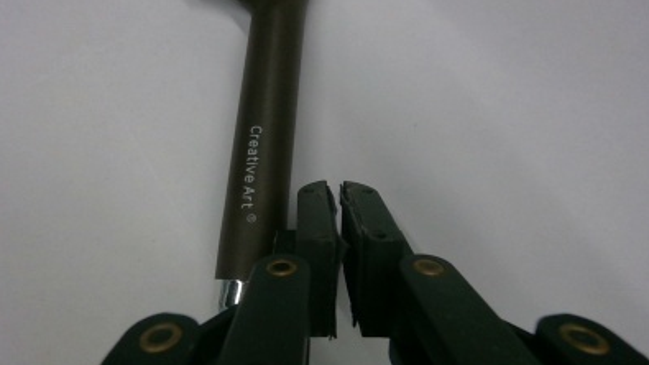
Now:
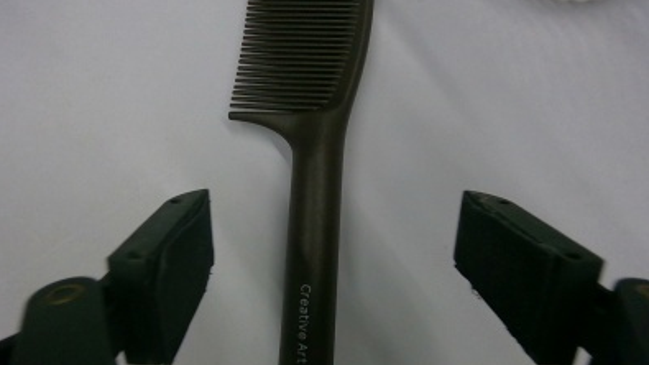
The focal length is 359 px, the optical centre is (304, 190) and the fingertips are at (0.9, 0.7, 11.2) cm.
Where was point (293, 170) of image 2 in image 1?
[250, 34]
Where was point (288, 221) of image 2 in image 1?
[241, 78]
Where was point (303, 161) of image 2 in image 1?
[260, 21]
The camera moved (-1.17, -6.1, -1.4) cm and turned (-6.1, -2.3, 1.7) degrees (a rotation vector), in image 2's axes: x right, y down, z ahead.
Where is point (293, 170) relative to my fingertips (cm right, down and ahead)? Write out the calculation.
In image 1: (250, 34)
Lens distortion: small
Corrected for the turn = (250, 34) rotated by (6.1, 2.3, -1.7) degrees = (257, -11)
Disparity in y = -11 - 170 = -181 px
Pixels from centre = -11 - 190 = -201 px
Depth = (focal length * move down - pixels from centre * move ahead) / disparity = (359 * (-6.1) - (-201) * (-1.4)) / (-181) = (-2189.9 - 281.4) / (-181) = -2471.3 / (-181) = 13.7 cm
Right of the camera = (x - centre x) * depth / focal length = (293 - 304) * 13.7 / 359 = -0.4 cm
Down from the camera = (y - centre y) * depth / focal length = (170 - 190) * 13.7 / 359 = -0.8 cm
Offset = (right, down, depth) - fingertips = (-0.4, -0.8, 13.7) - (0.9, 0.7, 11.2) = (-1.3, -1.5, 2.5) cm
Between the fingers? no
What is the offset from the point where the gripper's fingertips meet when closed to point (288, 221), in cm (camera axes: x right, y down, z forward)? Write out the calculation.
In image 1: (241, 78)
Lens distortion: small
Corrected for the turn = (241, 78) rotated by (6.1, 2.3, -1.7) degrees = (250, 37)
Disparity in y = 37 - 221 = -184 px
Pixels from centre = 37 - 190 = -153 px
Depth = (focal length * move down - pixels from centre * move ahead) / disparity = (359 * (-6.1) - (-153) * (-1.4)) / (-184) = (-2189.9 - 214.2) / (-184) = -2404.1 / (-184) = 13.1 cm
Right of the camera = (x - centre x) * depth / focal length = (288 - 304) * 13.1 / 359 = -0.6 cm
Down from the camera = (y - centre y) * depth / focal length = (221 - 190) * 13.1 / 359 = 1.1 cm
Offset = (right, down, depth) - fingertips = (-0.6, 1.1, 13.1) - (0.9, 0.7, 11.2) = (-1.5, 0.4, 1.9) cm
Between the fingers? no
